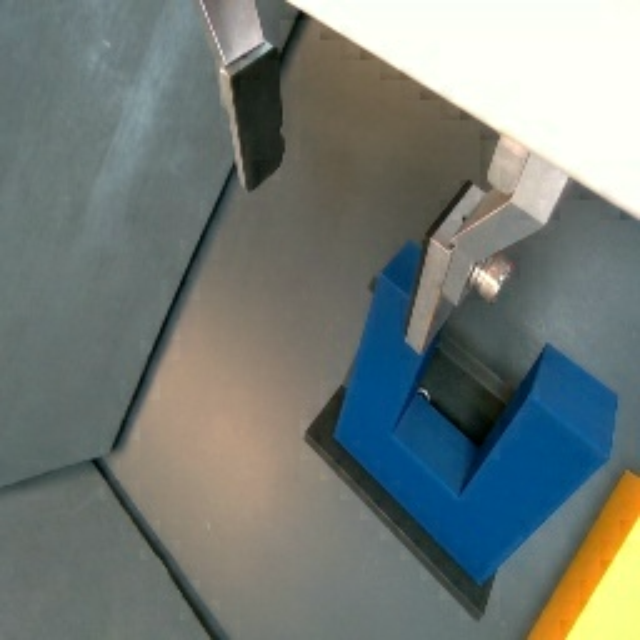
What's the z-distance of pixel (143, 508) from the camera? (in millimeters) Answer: 327 mm, roughly.
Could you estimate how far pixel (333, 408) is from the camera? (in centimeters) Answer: Maybe 25.4 cm.
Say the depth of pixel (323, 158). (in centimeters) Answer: The depth is 28.8 cm.
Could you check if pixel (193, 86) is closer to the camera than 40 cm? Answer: Yes.
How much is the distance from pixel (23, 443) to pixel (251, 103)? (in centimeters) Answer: Approximately 31.0 cm.
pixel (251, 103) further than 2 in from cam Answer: Yes.
